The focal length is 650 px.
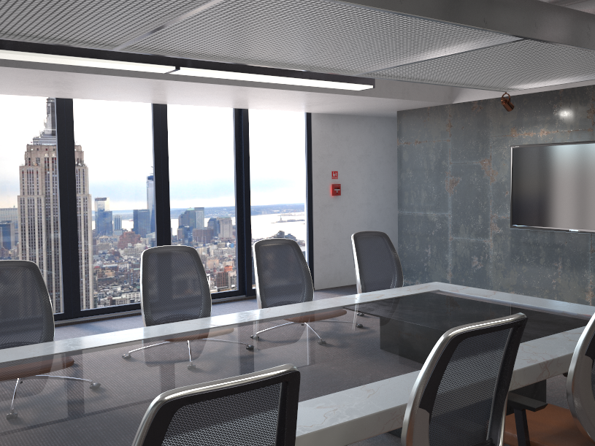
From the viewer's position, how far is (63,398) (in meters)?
2.62

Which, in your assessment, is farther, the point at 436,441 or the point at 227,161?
the point at 227,161

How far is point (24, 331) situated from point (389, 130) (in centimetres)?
739

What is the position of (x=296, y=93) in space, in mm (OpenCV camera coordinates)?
(-16, -1407, 7037)

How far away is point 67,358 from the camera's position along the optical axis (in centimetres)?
321

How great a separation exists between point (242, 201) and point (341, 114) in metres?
2.08

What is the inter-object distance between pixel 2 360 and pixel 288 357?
1399mm

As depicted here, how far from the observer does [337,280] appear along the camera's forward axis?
9662 millimetres

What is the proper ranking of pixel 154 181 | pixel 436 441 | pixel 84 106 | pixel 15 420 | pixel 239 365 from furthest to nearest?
pixel 154 181, pixel 84 106, pixel 239 365, pixel 15 420, pixel 436 441

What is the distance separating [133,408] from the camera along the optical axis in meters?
2.49

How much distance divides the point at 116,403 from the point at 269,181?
6504 mm

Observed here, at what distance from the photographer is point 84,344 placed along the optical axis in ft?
11.4

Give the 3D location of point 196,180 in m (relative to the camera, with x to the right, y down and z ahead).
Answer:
(-1.30, -0.54, 8.33)

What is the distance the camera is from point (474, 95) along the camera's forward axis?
794 centimetres

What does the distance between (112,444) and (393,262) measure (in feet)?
11.8

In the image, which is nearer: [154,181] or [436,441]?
[436,441]

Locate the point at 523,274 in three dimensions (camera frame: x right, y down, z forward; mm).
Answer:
(2622, 602, 7505)

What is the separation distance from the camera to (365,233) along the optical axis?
542 cm

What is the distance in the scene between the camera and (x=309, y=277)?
4.90 m

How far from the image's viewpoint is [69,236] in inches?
292

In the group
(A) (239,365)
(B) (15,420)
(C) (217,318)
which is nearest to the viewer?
(B) (15,420)

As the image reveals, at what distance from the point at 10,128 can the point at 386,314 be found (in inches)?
195

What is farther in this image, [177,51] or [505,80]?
[505,80]
